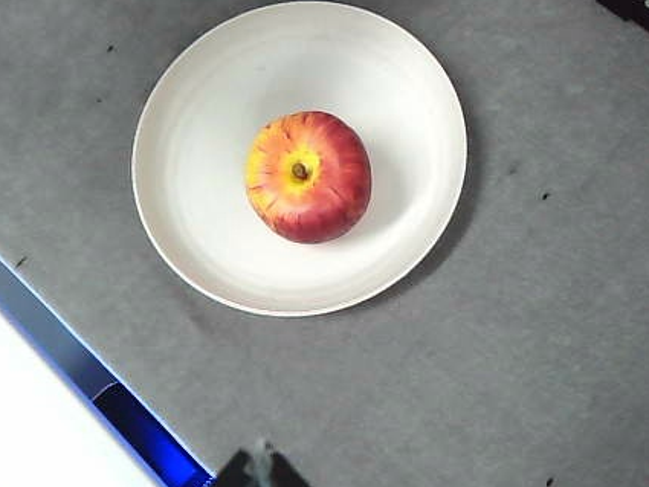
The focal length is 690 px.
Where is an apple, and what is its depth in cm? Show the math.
Location: (309, 174)
Endpoints: (308, 112), (308, 241)
Size in the image = 241 - 112 = 129 px
Real size ≈ 7.1 cm
Depth = focal length * real size / size in the image = 690 * 7.1 / 129 = 38.0 cm
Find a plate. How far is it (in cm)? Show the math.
Location: (303, 55)
Endpoints: (133, 158), (464, 158)
Size in the image = 464 - 133 = 331 px
Real size ≈ 19.9 cm
Depth = focal length * real size / size in the image = 690 * 19.9 / 331 = 41.5 cm
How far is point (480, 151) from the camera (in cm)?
41.8
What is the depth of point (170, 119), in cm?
43.7
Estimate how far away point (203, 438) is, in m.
0.408
